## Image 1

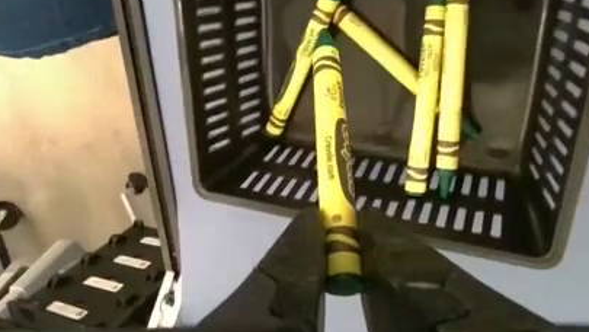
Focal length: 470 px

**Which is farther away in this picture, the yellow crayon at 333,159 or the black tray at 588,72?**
black tray

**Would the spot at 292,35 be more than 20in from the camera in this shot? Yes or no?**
no

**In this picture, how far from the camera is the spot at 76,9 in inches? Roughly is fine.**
19

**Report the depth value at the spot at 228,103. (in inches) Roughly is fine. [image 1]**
9

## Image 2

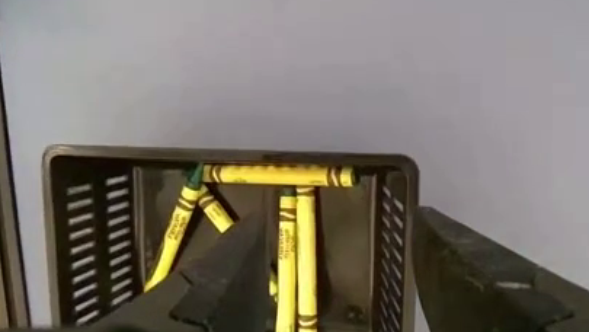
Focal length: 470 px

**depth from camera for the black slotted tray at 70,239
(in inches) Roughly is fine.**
8

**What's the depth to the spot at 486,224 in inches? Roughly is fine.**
9

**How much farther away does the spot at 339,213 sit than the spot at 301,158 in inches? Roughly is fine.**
2

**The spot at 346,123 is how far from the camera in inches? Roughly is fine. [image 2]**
9

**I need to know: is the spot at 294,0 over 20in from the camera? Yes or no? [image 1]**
no

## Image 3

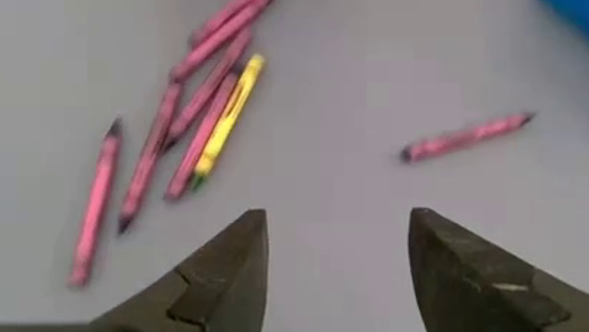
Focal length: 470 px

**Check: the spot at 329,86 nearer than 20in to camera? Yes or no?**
yes

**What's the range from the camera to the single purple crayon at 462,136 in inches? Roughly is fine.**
11

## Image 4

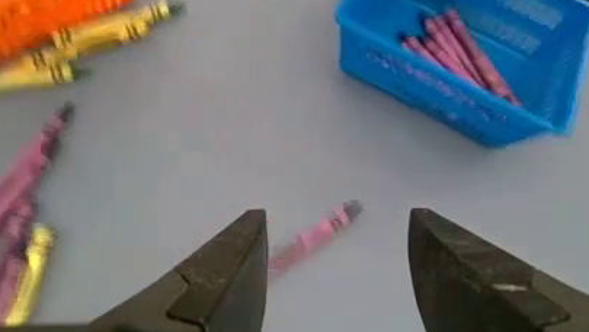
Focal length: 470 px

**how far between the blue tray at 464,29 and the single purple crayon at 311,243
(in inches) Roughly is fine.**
8

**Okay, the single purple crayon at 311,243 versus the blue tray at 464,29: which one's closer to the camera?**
single purple crayon

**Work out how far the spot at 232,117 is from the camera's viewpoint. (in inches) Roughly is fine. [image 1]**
9

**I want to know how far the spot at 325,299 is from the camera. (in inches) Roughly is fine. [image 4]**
11

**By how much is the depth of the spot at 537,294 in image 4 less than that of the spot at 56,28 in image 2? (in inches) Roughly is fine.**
7

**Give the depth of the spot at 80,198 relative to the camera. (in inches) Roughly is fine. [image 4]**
11

